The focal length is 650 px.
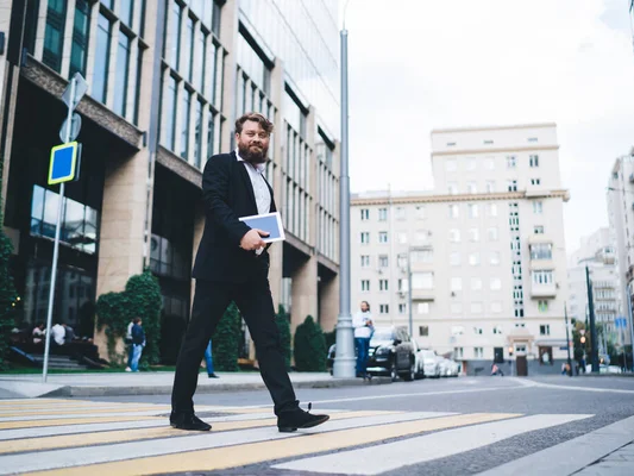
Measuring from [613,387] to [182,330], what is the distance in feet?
75.2

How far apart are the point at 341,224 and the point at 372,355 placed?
5.90 metres

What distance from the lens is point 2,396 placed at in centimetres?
680

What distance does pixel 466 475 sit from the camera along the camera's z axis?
2394mm

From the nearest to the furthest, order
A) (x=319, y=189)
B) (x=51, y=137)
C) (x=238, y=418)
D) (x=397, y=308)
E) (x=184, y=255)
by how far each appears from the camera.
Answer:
(x=238, y=418), (x=51, y=137), (x=184, y=255), (x=319, y=189), (x=397, y=308)

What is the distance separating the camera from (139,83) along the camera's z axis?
22698mm

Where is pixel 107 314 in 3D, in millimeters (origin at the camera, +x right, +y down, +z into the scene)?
(-6629, 2428, 20548)

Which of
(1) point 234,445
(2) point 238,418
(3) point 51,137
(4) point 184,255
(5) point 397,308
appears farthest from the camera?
(5) point 397,308

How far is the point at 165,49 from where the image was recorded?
78.7ft

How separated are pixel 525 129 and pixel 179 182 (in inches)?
2471

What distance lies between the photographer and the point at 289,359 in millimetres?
34760

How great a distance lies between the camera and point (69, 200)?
85.0 ft

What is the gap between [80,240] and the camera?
1048 inches

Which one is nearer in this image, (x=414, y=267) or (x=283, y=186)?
(x=283, y=186)

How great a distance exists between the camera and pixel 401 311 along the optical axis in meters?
75.0

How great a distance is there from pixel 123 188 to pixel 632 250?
7172cm

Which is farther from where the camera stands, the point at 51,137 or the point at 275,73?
the point at 275,73

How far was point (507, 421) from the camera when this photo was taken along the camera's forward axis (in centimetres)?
466

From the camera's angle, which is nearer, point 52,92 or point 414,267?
point 52,92

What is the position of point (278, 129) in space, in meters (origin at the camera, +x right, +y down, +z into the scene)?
(-2.06, -5.88, 35.22)

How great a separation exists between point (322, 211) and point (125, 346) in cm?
2455

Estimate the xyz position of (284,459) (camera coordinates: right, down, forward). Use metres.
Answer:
(-0.13, 0.91, 2.66)

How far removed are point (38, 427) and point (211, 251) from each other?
1392 millimetres
